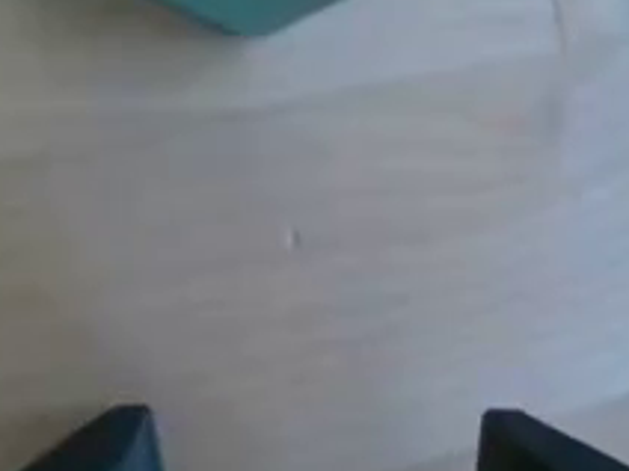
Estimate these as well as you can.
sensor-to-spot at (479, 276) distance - 5.1 in.
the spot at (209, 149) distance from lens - 4.6 in.
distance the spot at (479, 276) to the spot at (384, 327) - 0.6 in.
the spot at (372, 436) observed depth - 4.9 in.
